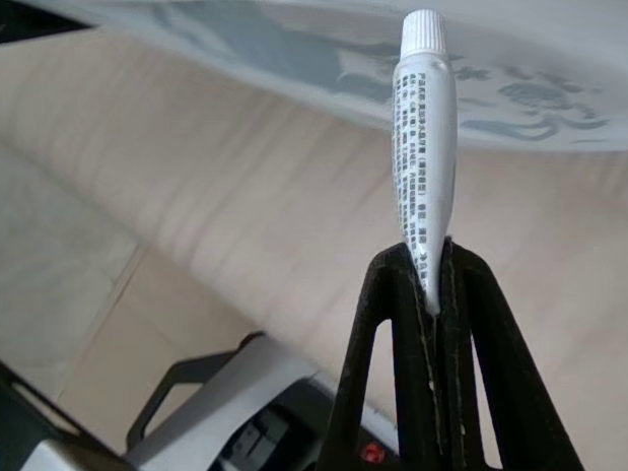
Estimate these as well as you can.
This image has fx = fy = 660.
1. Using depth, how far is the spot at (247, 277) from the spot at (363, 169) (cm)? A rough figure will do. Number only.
7
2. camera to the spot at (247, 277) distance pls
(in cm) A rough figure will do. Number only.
30
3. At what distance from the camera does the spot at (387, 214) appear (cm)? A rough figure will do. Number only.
28
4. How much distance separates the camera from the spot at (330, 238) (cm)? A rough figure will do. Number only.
29
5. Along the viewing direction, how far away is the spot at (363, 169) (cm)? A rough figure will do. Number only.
28
